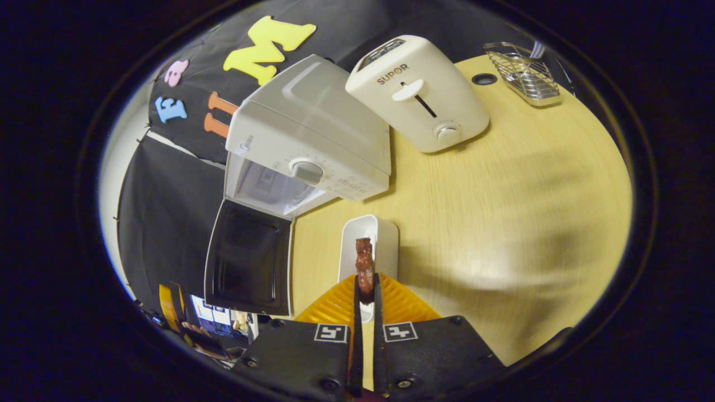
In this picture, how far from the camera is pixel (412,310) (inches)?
Around 3.2 in.

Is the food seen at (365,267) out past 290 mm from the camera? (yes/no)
No.

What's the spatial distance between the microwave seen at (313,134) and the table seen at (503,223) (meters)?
About 0.242 m, straight-line.

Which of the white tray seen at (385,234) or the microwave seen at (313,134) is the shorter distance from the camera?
That would be the microwave.

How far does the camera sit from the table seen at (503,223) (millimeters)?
Approximately 147 mm.

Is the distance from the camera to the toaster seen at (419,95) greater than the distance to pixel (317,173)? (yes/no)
No.

